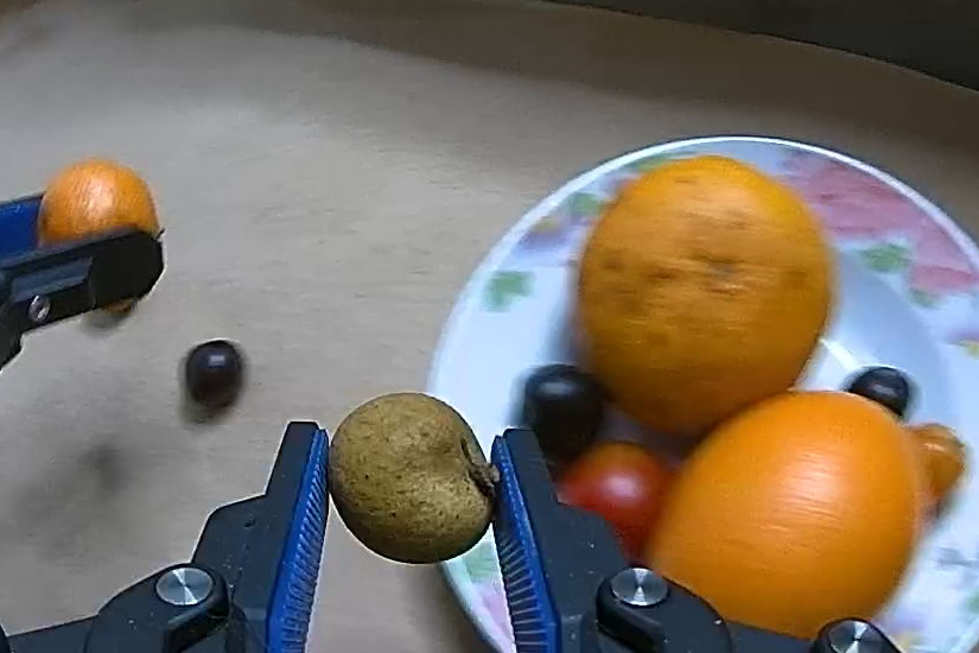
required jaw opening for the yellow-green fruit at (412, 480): 1.0 inches
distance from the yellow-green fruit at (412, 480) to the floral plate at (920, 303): 6.9 inches
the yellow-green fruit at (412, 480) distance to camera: 4.4 inches
